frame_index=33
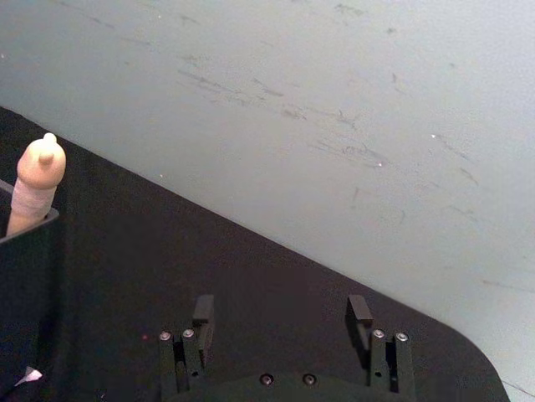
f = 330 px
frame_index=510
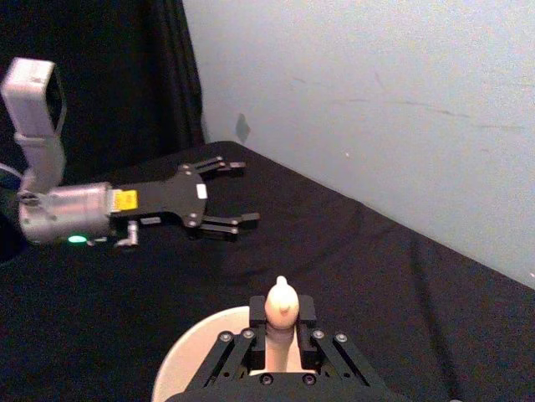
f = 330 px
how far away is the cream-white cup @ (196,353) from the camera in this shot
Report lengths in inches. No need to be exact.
11 inches

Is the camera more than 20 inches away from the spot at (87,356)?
No

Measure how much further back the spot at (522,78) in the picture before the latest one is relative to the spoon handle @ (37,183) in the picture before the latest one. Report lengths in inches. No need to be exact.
7 inches

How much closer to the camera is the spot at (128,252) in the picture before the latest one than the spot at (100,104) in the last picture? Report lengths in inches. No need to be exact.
19 inches

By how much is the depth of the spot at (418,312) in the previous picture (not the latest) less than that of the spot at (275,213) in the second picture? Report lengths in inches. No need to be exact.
5 inches

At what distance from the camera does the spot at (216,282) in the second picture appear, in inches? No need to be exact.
17 inches

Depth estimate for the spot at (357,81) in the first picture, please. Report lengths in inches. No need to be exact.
14 inches

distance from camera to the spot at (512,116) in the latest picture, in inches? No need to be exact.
13 inches

